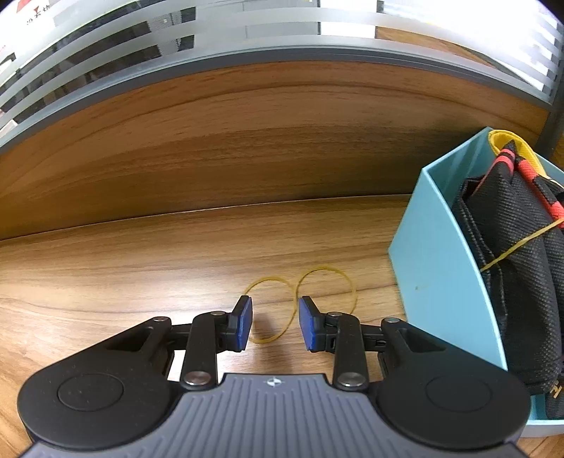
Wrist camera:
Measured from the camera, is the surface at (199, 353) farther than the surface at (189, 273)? No
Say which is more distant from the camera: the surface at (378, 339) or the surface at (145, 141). The surface at (145, 141)
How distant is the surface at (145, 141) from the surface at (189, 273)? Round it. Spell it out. Four inches
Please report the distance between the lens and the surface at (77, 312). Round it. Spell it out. Seven inches
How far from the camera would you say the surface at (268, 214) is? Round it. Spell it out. Nine inches
